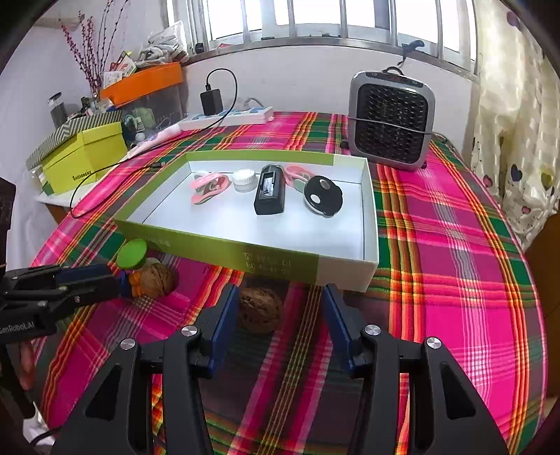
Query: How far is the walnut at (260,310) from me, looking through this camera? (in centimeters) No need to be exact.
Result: 12 cm
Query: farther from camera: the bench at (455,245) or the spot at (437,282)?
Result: the bench at (455,245)
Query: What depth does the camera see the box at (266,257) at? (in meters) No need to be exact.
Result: 0.14 m
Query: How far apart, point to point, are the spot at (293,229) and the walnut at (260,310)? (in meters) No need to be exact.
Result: 0.09 m
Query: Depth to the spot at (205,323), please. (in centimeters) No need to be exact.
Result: 8 cm
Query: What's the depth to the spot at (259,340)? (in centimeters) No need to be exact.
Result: 13 cm
